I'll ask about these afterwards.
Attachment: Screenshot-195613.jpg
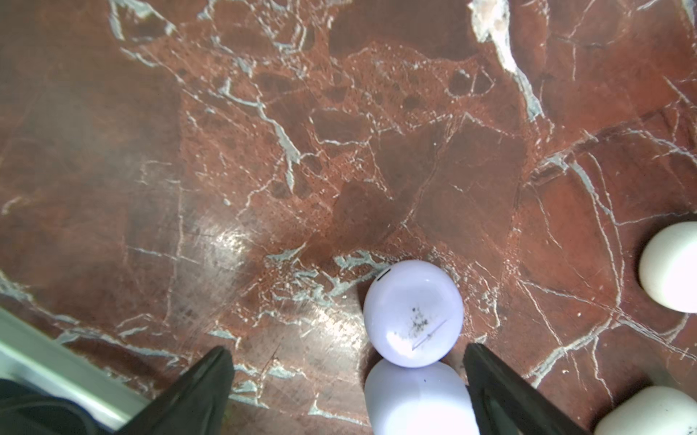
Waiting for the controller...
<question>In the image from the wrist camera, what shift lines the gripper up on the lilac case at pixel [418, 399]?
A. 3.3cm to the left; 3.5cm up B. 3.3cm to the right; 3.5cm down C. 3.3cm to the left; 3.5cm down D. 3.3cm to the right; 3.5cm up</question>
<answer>B. 3.3cm to the right; 3.5cm down</answer>
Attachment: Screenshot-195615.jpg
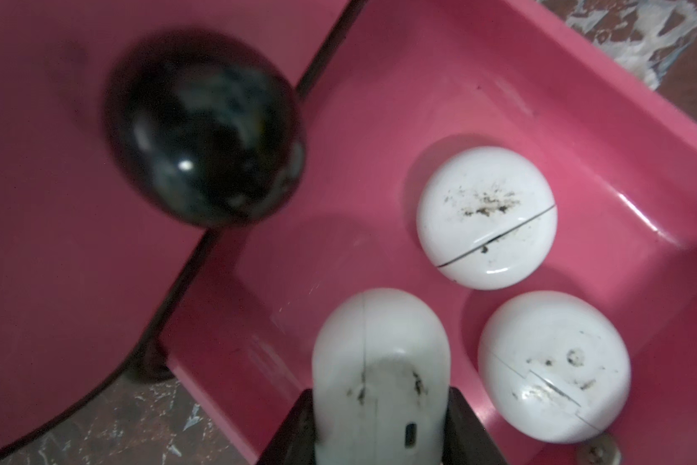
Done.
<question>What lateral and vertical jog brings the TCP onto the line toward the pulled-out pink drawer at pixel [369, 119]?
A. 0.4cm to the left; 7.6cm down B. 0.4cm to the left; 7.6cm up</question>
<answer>B. 0.4cm to the left; 7.6cm up</answer>
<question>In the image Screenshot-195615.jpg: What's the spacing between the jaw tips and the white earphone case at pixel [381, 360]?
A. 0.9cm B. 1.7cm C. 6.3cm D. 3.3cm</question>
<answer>D. 3.3cm</answer>
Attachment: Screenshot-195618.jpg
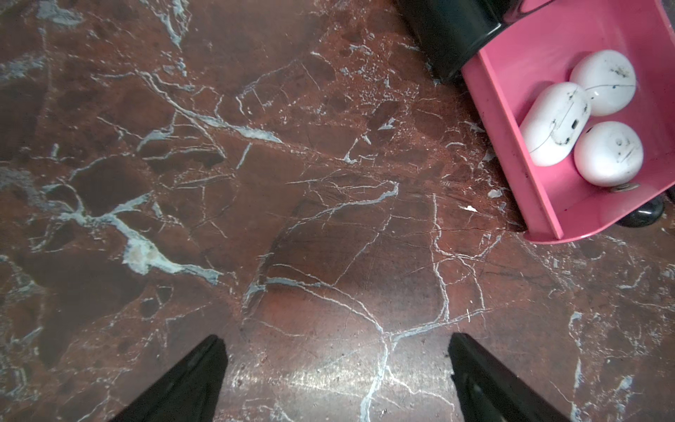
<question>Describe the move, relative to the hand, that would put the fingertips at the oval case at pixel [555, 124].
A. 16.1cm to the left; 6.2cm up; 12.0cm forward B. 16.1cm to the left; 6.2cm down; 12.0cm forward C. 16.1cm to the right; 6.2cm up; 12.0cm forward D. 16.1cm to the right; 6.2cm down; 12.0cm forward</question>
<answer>C. 16.1cm to the right; 6.2cm up; 12.0cm forward</answer>
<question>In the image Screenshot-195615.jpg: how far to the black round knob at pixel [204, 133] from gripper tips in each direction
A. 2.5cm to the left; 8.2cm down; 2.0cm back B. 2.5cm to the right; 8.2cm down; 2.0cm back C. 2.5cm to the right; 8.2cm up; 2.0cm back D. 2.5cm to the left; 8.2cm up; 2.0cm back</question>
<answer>D. 2.5cm to the left; 8.2cm up; 2.0cm back</answer>
